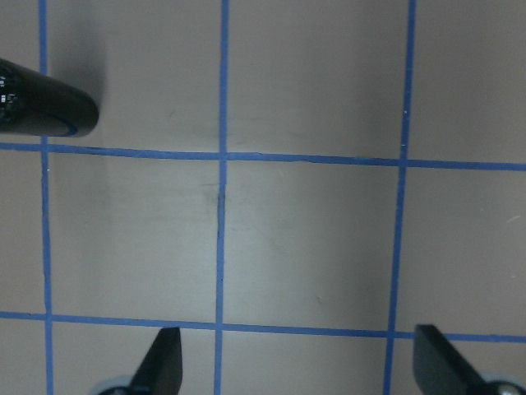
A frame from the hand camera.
Prompt: What movement along the gripper's own three axes takes its tips to the bottle?
Response: Left: 0.241 m / up: 0.126 m / forward: 0.237 m

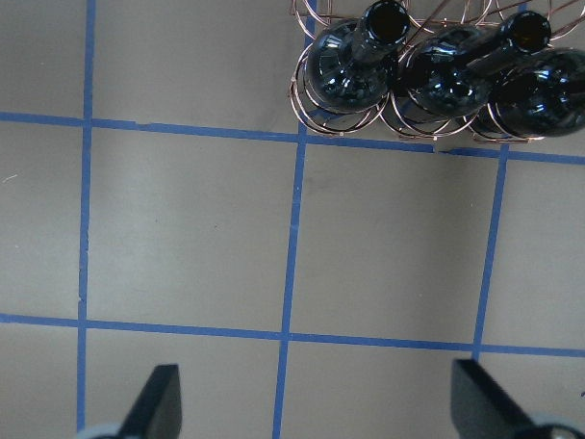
Prompt: What movement along the gripper's own three axes takes its tips to the bottle at (350,68)?
Response: Right: 0.040 m / up: 0.145 m / forward: 0.180 m

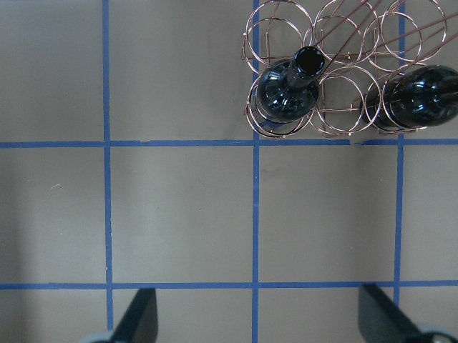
Prompt: What movement along the gripper's own three axes takes its tips to the bottle at (287,93)?
Response: Right: 0.049 m / up: 0.125 m / forward: 0.211 m

